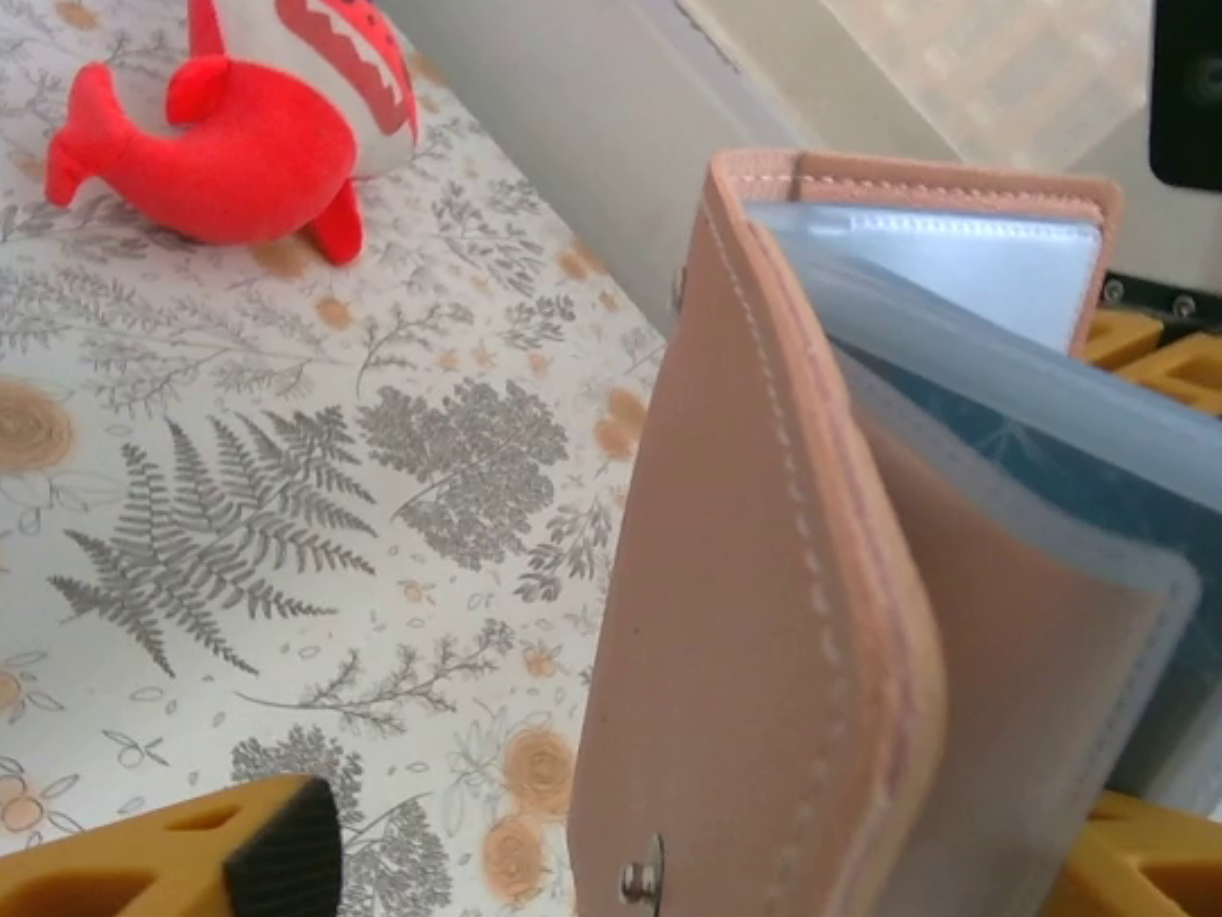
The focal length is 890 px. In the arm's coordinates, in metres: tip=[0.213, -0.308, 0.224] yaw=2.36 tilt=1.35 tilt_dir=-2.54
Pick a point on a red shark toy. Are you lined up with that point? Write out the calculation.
Red shark toy: at (251, 125)
Going straight down, the gripper lands: below the picture
Gap right in the picture ≈ -0.098 m
Gap up in the picture ≈ 0.361 m
Picture right, in the arm's axes = (cos(yaw), sin(yaw)) = (cos(2.36), sin(2.36)) = (-0.710, 0.704)
Picture up, in the arm's axes = (-sin(yaw), cos(yaw)) = (-0.704, -0.710)
Move = gap right × picture right + gap up × picture up = -0.098 × (-0.710, 0.704) + 0.361 × (-0.704, -0.710) = (-0.185, -0.325) m
New position = tip + move = (0.213, -0.308) + (-0.185, -0.325) = (0.028, -0.633) m
Length of the move = √((-0.185)² + (-0.325)²) = 0.374 m
Lined up (within 0.02 m)? 0.374 ≥ 0.02, so no
